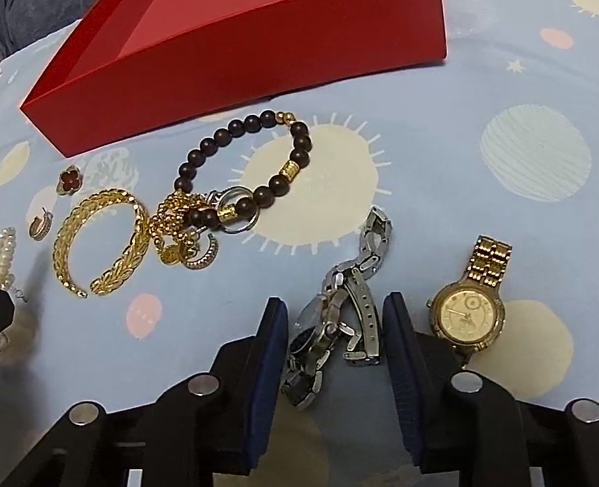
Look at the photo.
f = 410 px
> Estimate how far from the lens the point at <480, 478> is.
The point at <480, 478> sits 0.053 m from the camera.
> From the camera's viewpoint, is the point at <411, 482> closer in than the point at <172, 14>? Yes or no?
Yes.
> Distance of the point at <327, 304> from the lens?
From the viewpoint of this photo, the point at <327, 304> is 0.130 m away.
